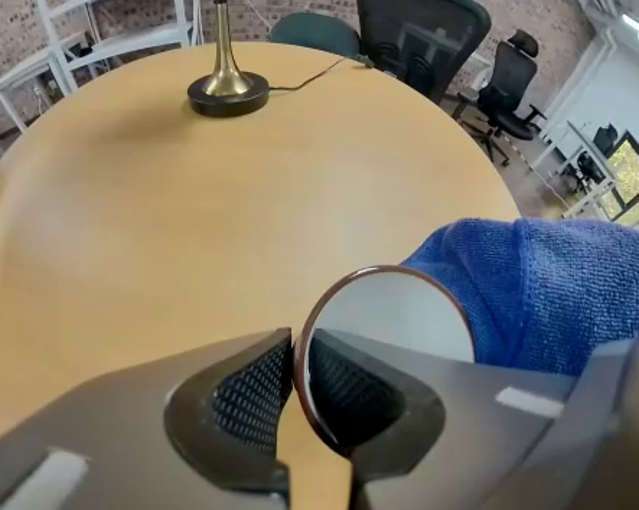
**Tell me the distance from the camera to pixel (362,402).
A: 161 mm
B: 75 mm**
B

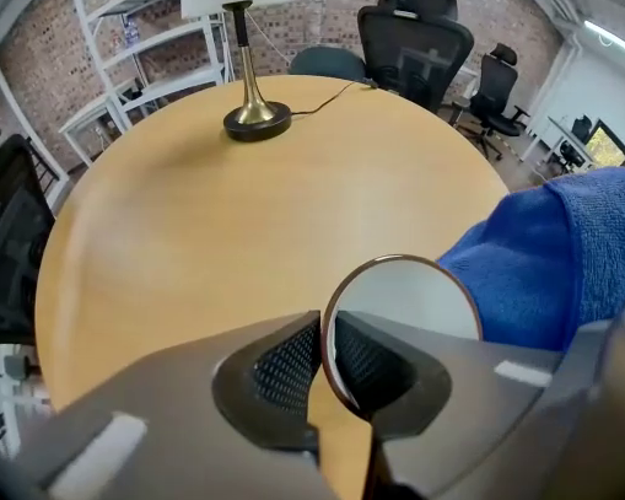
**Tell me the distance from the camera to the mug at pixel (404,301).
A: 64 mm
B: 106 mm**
B

